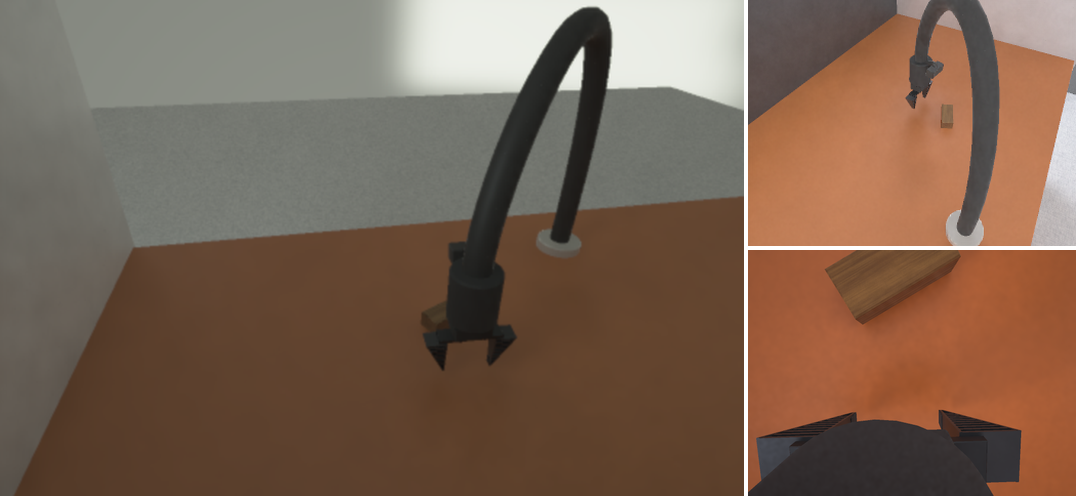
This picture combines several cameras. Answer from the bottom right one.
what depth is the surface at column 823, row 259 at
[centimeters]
15.4
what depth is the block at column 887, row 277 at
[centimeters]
13.1
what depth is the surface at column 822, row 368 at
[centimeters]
16.3
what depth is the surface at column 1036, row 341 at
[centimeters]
17.2
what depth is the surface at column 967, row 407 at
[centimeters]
17.5
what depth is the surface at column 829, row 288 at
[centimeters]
15.7
